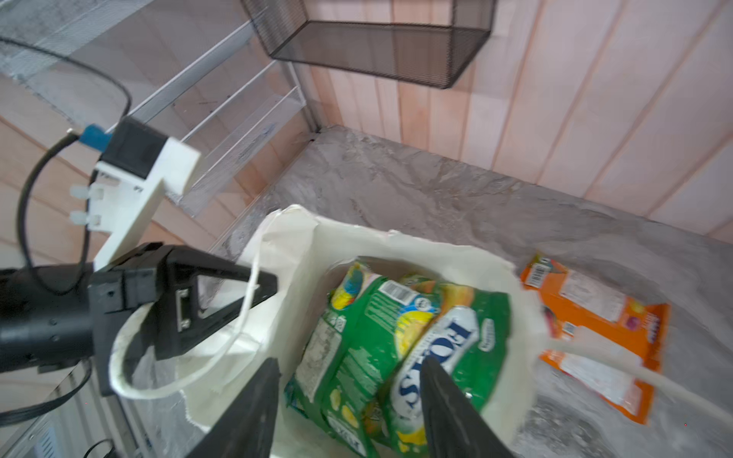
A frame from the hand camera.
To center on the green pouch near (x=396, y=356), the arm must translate right.
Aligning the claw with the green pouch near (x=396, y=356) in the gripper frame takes 34 millimeters to the right and 87 millimeters down.
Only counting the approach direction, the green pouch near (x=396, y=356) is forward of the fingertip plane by 74 millimeters.
